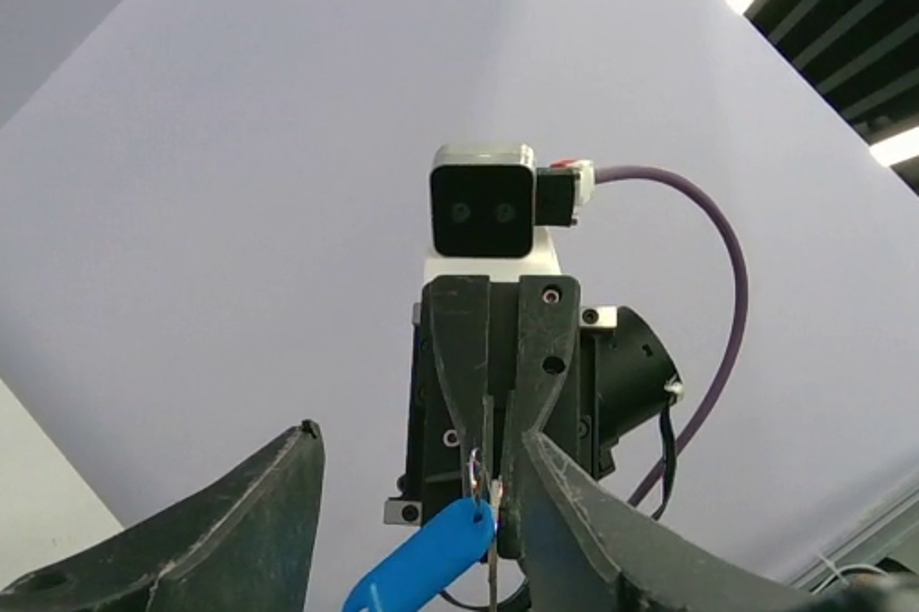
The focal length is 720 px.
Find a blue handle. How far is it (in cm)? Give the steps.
Pixel: (454, 540)
Edges: (398, 549), (436, 595)
Apparent size = √((436 − 398)² + (595 − 549)²) = 60 px
True size ≈ 1.5 cm
Distance from the camera = focal length × true size / apparent size = 720 × 1.5 / 60 = 18.0 cm
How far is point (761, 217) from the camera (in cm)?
77.7
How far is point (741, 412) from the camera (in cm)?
79.0
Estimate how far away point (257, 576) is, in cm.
10.2
